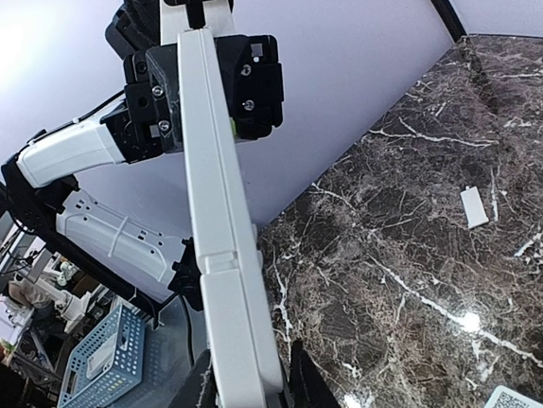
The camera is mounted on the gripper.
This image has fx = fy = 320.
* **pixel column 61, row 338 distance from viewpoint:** 274.9 cm
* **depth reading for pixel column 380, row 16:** 58.3 cm
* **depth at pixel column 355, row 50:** 59.8 cm
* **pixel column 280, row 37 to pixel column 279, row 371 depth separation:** 49.6 cm
